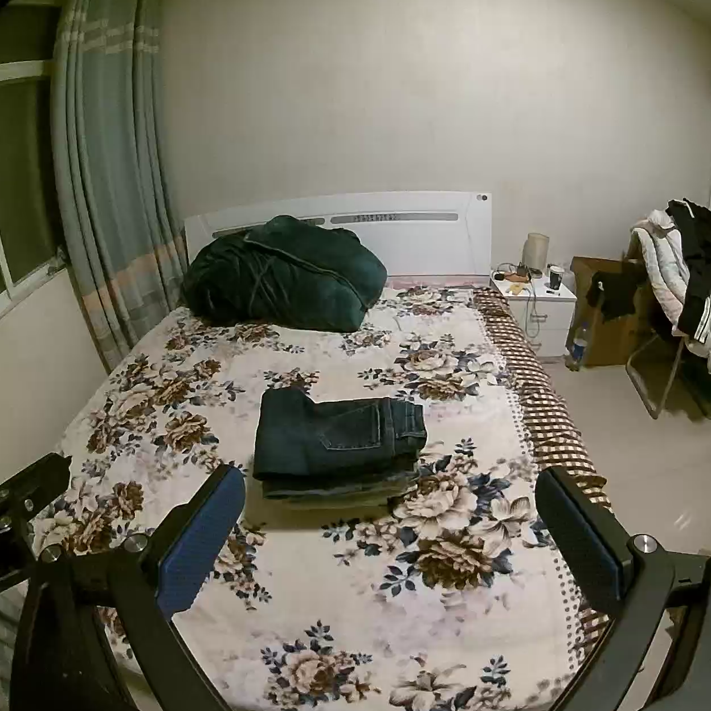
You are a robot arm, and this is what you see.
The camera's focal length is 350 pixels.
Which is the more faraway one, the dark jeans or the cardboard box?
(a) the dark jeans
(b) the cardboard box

b

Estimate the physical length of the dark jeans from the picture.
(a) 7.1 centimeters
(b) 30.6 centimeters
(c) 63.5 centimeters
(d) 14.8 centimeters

b

